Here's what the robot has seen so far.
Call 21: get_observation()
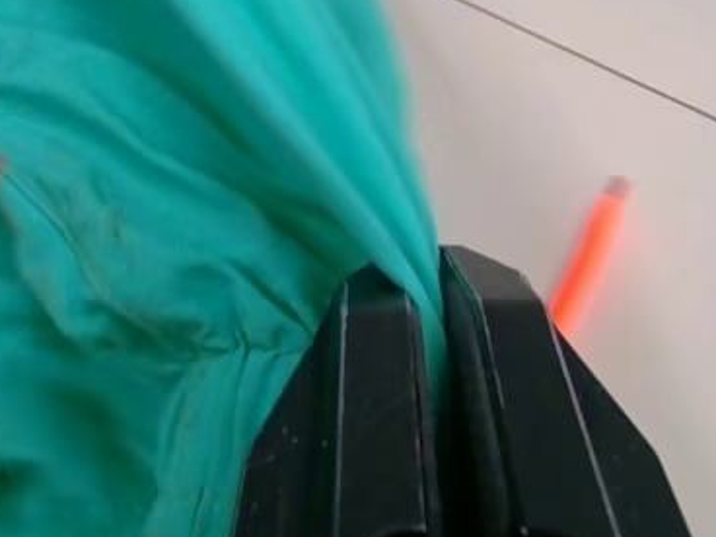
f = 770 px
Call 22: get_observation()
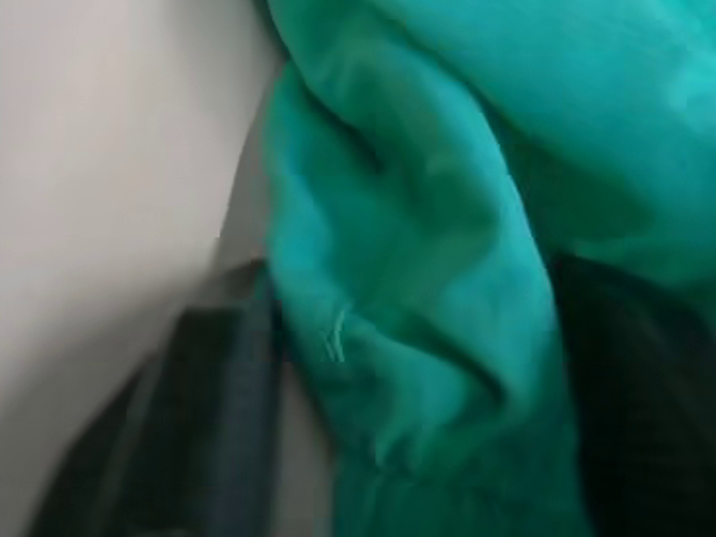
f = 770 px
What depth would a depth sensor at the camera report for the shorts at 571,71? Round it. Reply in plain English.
9 cm from the camera.
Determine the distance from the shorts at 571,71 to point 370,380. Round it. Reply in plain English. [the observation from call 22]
About 4 cm.
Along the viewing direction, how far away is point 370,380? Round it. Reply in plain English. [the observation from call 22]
Somewhere near 9 cm.
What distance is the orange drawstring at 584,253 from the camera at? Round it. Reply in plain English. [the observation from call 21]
Maybe 20 cm.
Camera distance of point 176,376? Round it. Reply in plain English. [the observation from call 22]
Around 7 cm.
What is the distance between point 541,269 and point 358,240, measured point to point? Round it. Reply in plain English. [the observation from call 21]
~12 cm
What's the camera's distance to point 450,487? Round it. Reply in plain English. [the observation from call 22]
It's roughly 9 cm from the lens.
